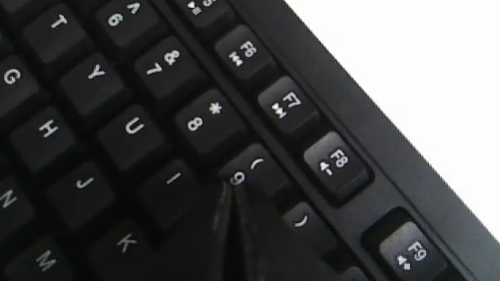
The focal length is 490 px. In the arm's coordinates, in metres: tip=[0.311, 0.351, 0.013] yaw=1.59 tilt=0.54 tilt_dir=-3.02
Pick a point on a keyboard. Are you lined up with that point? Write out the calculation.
Keyboard: at (108, 65)
Spot straight below the gripper: (232, 242)
Offset right in the picture ~ -0.035 m
Offset up in the picture ~ 0.047 m
Picture right, in the arm's axes = (cos(yaw), sin(yaw)) = (cos(1.59), sin(1.59)) = (-0.019, 1.000)
Picture up, in the arm's axes = (-sin(yaw), cos(yaw)) = (-1.000, -0.019)
Move = offset right * picture right + offset up * picture up = -0.035 * (-0.019, 1.000) + 0.047 * (-1.000, -0.019) = (-0.046, -0.036) m
Goal = tip + move = (0.311, 0.351) + (-0.046, -0.036) = (0.265, 0.315) m
Distance to move = sqrt((-0.046)**2 + (-0.036)**2) = 0.058 m
Lined up (within 0.02 m)? 0.058 >= 0.02, so no
